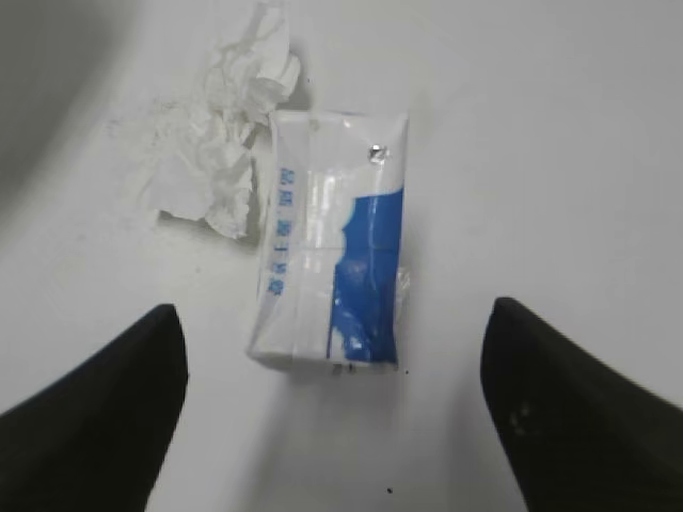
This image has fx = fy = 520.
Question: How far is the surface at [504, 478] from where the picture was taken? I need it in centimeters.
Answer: 21.2 centimeters

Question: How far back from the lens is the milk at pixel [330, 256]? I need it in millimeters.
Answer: 116 millimeters

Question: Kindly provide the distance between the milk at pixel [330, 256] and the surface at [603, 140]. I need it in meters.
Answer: 0.183 meters

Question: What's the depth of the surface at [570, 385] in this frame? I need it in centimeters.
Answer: 8.4 centimeters

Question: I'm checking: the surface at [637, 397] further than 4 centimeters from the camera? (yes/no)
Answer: yes

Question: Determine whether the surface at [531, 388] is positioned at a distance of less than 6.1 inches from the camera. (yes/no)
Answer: yes

